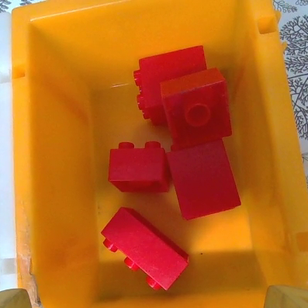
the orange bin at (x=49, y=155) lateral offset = 4.7 cm left
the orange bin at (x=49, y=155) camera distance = 15.0 cm
